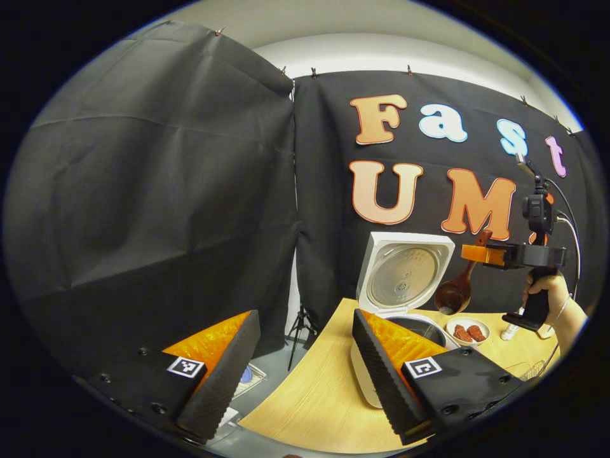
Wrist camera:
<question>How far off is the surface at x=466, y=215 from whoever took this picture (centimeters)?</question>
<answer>Approximately 64.6 centimeters.</answer>
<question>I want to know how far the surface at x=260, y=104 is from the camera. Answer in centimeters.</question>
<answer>72.6 centimeters or so.</answer>
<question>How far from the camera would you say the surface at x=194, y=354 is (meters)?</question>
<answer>The surface at x=194, y=354 sits about 0.078 meters away.</answer>
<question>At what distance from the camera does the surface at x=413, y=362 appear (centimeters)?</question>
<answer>6.4 centimeters from the camera.</answer>
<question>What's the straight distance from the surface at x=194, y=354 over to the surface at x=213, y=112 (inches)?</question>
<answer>Just about 28.7 inches.</answer>
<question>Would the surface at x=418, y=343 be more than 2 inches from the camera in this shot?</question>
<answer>yes</answer>
